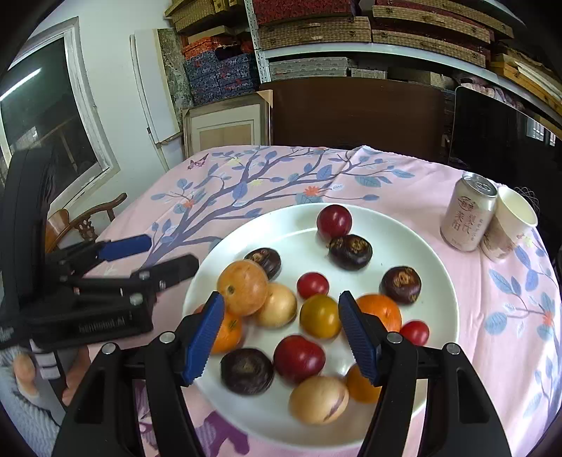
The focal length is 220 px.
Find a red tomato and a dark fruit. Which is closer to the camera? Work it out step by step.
Red tomato: pixel (311, 284), depth ≈ 19.0 cm
Dark fruit: pixel (246, 370), depth ≈ 14.2 cm
Depths: 14.2 < 19.0
Closer to the camera: dark fruit
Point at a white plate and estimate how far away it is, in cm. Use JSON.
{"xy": [287, 230], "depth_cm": 26.1}
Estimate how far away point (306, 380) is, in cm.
12.5
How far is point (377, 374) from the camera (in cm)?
6.1
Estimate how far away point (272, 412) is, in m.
0.13
